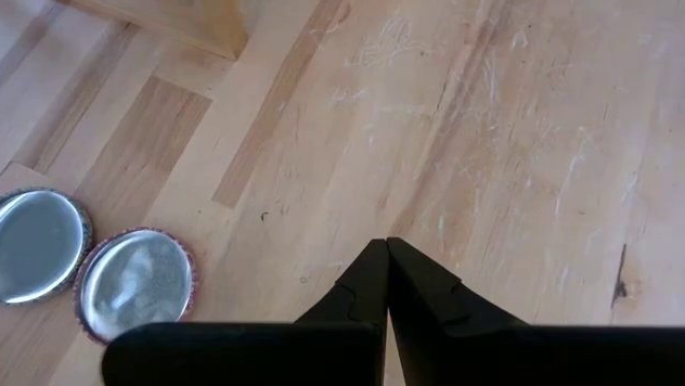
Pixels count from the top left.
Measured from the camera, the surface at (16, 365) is 175mm away.
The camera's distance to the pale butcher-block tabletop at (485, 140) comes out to 219mm.
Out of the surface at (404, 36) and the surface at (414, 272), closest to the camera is the surface at (414, 272).
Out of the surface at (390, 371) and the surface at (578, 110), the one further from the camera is the surface at (578, 110).
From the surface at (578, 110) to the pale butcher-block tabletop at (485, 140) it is 69mm.
